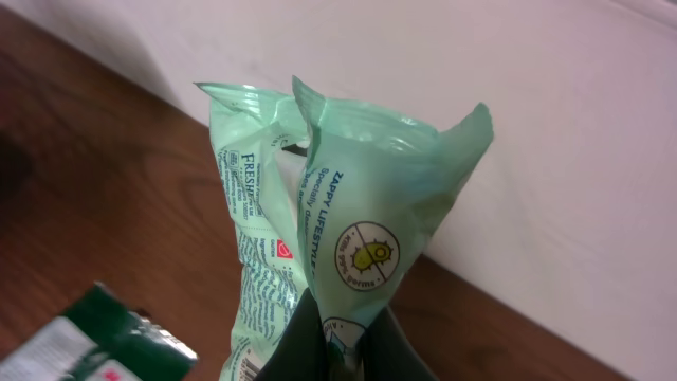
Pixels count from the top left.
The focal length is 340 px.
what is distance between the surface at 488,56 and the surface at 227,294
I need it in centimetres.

36.3 cm

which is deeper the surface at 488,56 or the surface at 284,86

The surface at 284,86

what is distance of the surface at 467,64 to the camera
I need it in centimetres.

30.3 cm

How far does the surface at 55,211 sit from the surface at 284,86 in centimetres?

31.2 cm

